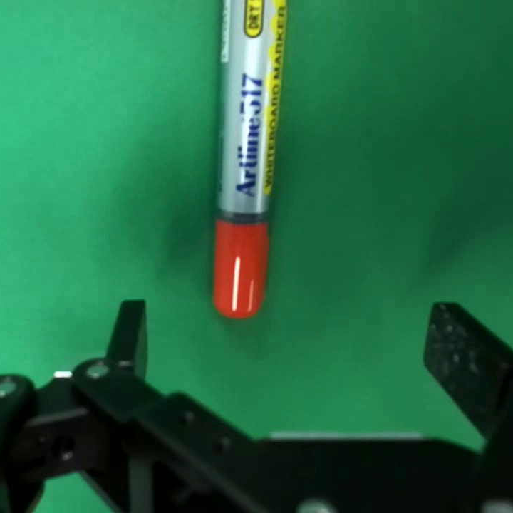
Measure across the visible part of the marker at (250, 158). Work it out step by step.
Physical span ~ 1.7 cm
Endpoints: (220, 157), (275, 159)
Apparent span = sqrt((275 - 220)**2 + (159 - 157)**2) = 55 px
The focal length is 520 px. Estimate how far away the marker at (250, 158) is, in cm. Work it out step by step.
Depth = focal length * physical span / apparent span = 520 * 1.7 / 55 = 16.1 cm
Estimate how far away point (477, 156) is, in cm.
17.6
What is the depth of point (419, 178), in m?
0.179
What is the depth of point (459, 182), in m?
0.179
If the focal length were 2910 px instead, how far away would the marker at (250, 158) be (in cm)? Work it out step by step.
Depth = focal length * physical span / apparent span = 2910 * 1.7 / 55 = 89.9 cm
